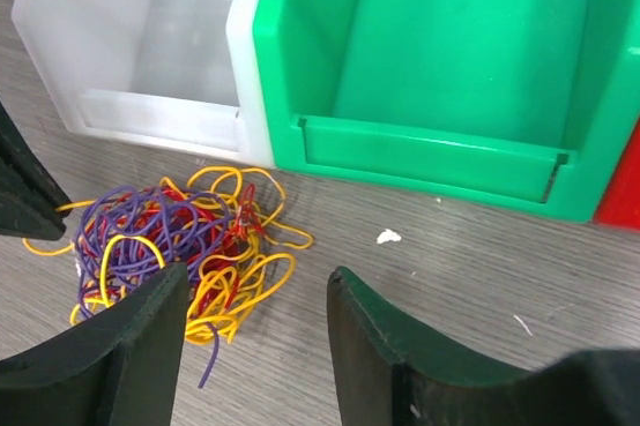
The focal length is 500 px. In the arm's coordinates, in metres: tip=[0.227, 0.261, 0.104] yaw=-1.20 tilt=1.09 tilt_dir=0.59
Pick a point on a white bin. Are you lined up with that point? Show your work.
White bin: pixel (132, 1)
Where the gripper would land if lowered straight down: (334, 286)
Gap right in the picture ≈ -0.103 m
Gap up in the picture ≈ 0.156 m
Picture right, in the arm's axes = (cos(yaw), sin(yaw)) = (cos(-1.20), sin(-1.20)) = (0.362, -0.932)
Picture up, in the arm's axes = (-sin(yaw), cos(yaw)) = (0.932, 0.362)
Move = gap right × picture right + gap up × picture up = -0.103 × (0.362, -0.932) + 0.156 × (0.932, 0.362) = (0.108, 0.152) m
Goal = tip + move = (0.227, 0.261) + (0.108, 0.152) = (0.335, 0.413) m
Length of the move = √(0.108² + 0.152²) = 0.186 m
Lined up (within 0.02 m)? 0.186 ≥ 0.02, so no
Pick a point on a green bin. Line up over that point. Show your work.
Green bin: pixel (462, 49)
Where the gripper would land if lowered straight down: (334, 286)
Gap right in the picture ≈ 0.064 m
Gap up in the picture ≈ 0.103 m
Picture right, in the arm's axes = (cos(yaw), sin(yaw)) = (cos(-1.20), sin(-1.20)) = (0.362, -0.932)
Picture up, in the arm's axes = (-sin(yaw), cos(yaw)) = (0.932, 0.362)
Move = gap right × picture right + gap up × picture up = 0.064 × (0.362, -0.932) + 0.103 × (0.932, 0.362) = (0.119, -0.022) m
Goal = tip + move = (0.227, 0.261) + (0.119, -0.022) = (0.346, 0.239) m
Length of the move = √(0.119² + (-0.022)²) = 0.121 m
Lined up before the move (within 0.02 m)? 0.121 ≥ 0.02, so no
